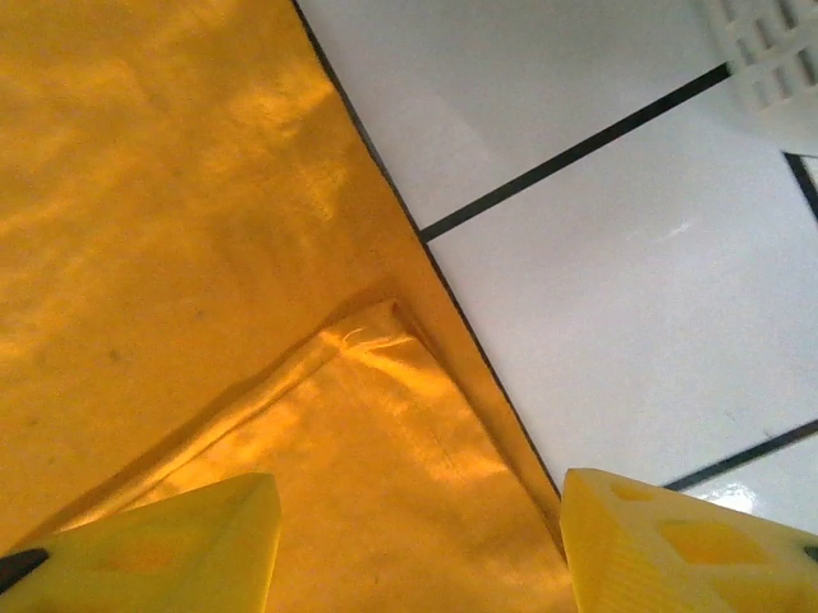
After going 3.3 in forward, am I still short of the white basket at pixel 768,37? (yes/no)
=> no
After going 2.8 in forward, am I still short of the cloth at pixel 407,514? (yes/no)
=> no
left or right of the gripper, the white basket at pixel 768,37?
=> right
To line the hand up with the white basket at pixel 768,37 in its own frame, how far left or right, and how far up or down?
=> 3.2 in to the right, 3.1 in up
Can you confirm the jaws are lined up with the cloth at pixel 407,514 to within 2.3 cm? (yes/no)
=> no
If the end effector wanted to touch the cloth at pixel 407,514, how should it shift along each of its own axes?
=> 0.1 in to the left, 2.1 in down, 1.7 in forward
